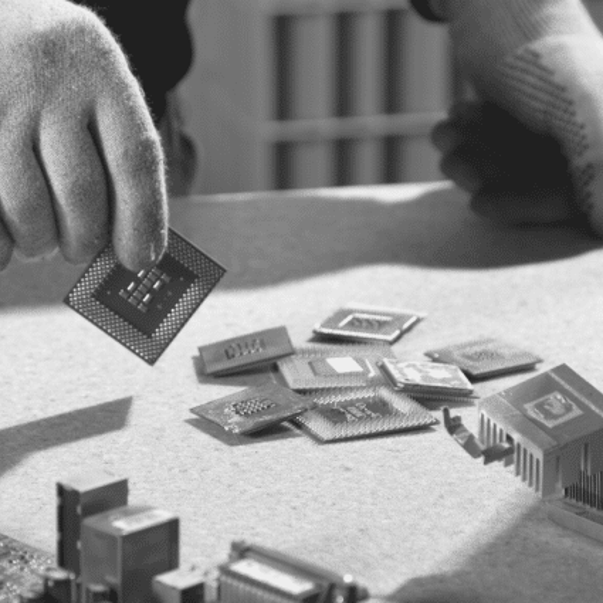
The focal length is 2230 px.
Any idea how wide the computer processor chip at pixel <145, 295> is? Reply in plain English.
=> About 2.0 inches.
From end to end, how long is the pile of processor chip at pixel <349, 378>? Reply in plain English.
=> It's about 5.9 inches long.
For the log: distance between the computer processor chip at pixel <145, 295> and the pile of processor chip at pixel <349, 378>? Reply in plain English.
=> I get 3.7 inches.
